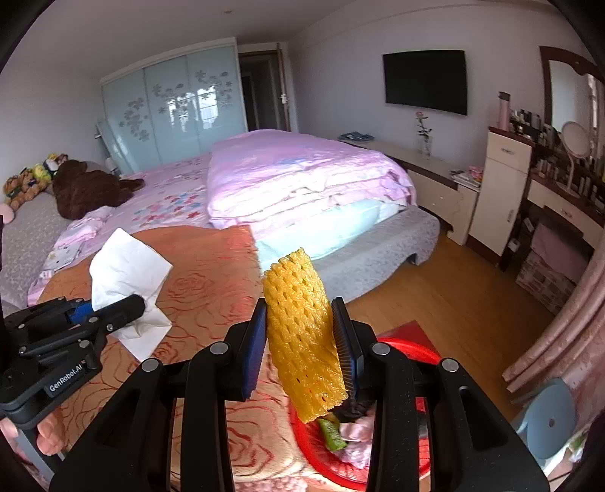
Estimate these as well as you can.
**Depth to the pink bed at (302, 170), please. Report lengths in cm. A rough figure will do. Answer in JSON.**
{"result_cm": 83}

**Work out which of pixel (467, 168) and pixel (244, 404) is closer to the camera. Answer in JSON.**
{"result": "pixel (244, 404)"}

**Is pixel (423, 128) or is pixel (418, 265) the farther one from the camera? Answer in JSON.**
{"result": "pixel (423, 128)"}

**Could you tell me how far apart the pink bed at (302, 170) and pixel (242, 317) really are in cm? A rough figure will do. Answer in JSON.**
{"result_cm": 67}

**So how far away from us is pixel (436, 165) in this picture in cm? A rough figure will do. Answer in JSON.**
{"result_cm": 143}

